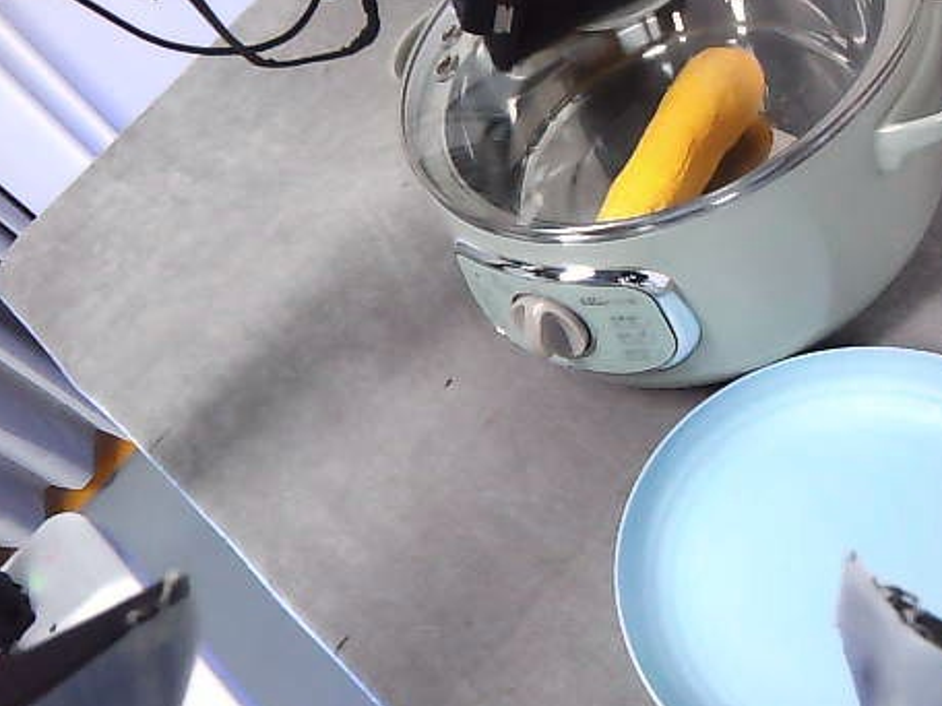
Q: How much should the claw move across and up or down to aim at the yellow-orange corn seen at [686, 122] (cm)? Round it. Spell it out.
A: right: eight centimetres and up: four centimetres
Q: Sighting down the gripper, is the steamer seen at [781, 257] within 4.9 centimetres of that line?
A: no
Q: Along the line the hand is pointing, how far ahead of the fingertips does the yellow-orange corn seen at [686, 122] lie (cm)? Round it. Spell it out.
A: thirty-six centimetres
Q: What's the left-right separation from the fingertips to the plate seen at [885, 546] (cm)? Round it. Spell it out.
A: right: fifteen centimetres
